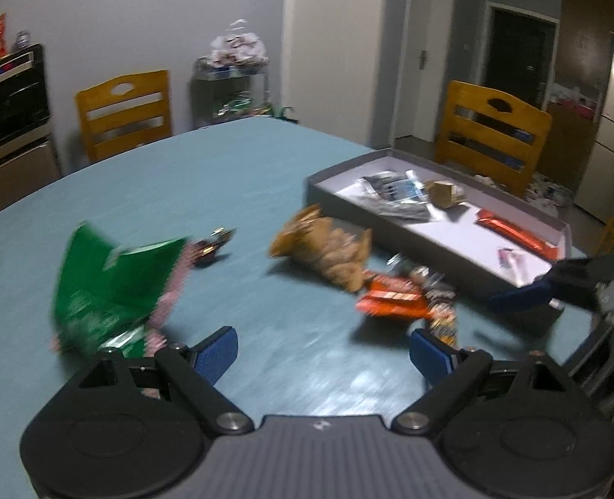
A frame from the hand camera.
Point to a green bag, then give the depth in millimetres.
x=114, y=287, 167 millimetres
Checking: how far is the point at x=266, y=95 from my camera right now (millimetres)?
About 1568 millimetres.
